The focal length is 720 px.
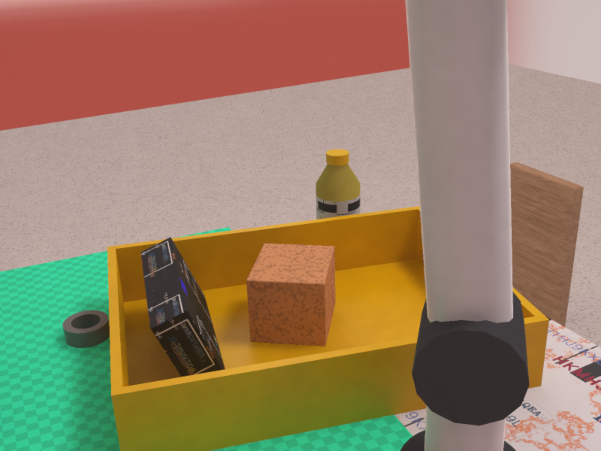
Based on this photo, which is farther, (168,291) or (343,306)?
(343,306)

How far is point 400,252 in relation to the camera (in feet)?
3.127

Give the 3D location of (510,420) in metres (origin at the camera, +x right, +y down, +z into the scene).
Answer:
(0.192, 0.178, 0.662)

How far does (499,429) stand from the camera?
52.4 cm

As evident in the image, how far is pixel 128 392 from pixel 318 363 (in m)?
0.161

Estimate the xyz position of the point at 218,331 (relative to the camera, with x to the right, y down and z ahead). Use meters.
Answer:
(-0.091, 0.119, 0.812)

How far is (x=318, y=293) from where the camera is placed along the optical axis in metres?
0.752

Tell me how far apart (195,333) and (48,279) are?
1.163 ft

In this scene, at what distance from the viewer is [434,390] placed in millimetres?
494

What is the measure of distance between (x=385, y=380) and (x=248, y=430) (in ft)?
0.430

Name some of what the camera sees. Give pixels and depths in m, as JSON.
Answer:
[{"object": "box", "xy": [179, 311], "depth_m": 0.672}]

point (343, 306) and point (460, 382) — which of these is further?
point (343, 306)

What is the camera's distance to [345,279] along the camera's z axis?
91.6cm

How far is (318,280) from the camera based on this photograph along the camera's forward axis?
2.472 feet

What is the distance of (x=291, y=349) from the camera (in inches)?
30.46

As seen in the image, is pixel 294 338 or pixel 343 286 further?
pixel 343 286

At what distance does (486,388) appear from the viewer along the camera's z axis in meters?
0.483

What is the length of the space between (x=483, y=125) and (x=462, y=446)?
23.7 cm
